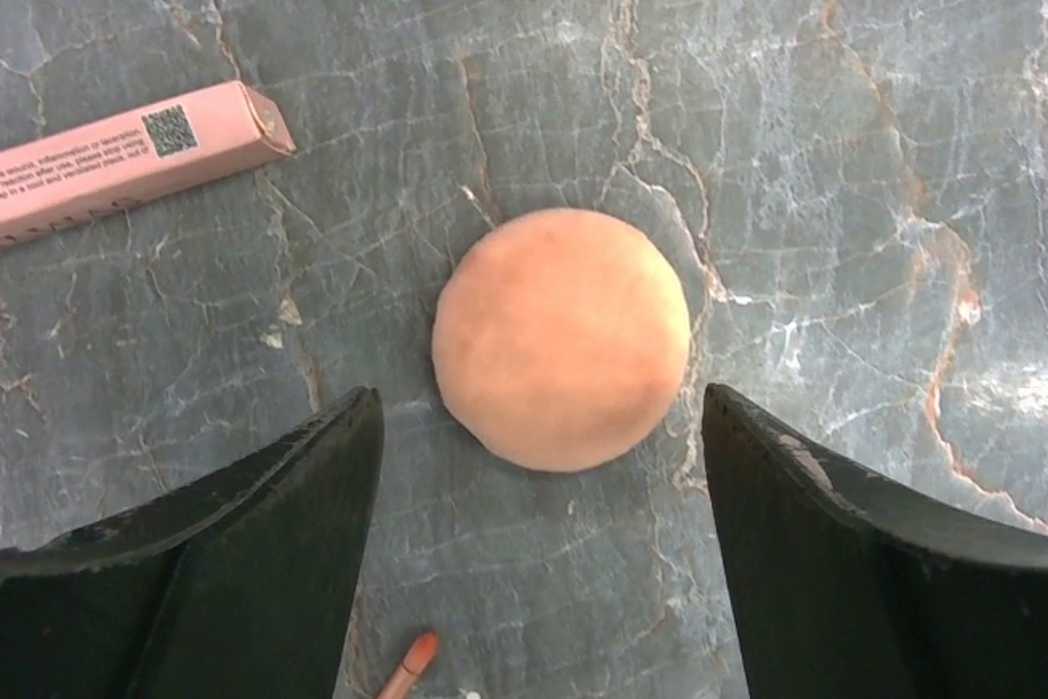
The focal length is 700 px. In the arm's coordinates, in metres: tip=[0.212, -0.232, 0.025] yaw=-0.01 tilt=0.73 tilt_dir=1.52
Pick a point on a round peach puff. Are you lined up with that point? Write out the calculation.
Round peach puff: at (561, 337)
Going straight down, the gripper lands at: (539, 396)
Gap right in the picture ≈ 0.005 m
Gap up in the picture ≈ 0.013 m
Picture right, in the arm's axes = (cos(yaw), sin(yaw)) = (cos(-0.01), sin(-0.01)) = (1.000, -0.010)
Picture up, in the arm's axes = (-sin(yaw), cos(yaw)) = (0.010, 1.000)
Move = gap right · picture right + gap up · picture up = 0.005 · (1.000, -0.010) + 0.013 · (0.010, 1.000) = (0.005, 0.013) m
Target = tip + move = (0.212, -0.232) + (0.005, 0.013) = (0.217, -0.219) m
Length of the move = √(0.005² + 0.013²) = 0.014 m
Lined up (within 0.02 m)? 0.014 < 0.02, so yes
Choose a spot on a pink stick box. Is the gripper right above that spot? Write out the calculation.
Pink stick box: at (53, 180)
Going straight down, the gripper lands at: (539, 396)
Gap right in the picture ≈ -0.093 m
Gap up in the picture ≈ 0.047 m
Picture right, in the arm's axes = (cos(yaw), sin(yaw)) = (cos(-0.01), sin(-0.01)) = (1.000, -0.010)
Picture up, in the arm's axes = (-sin(yaw), cos(yaw)) = (0.010, 1.000)
Move = gap right · picture right + gap up · picture up = -0.093 · (1.000, -0.010) + 0.047 · (0.010, 1.000) = (-0.093, 0.048) m
Target = tip + move = (0.212, -0.232) + (-0.093, 0.048) = (0.119, -0.184) m
Length of the move = √((-0.093)² + 0.048²) = 0.105 m
Lined up (within 0.02 m)? 0.105 ≥ 0.02, so no
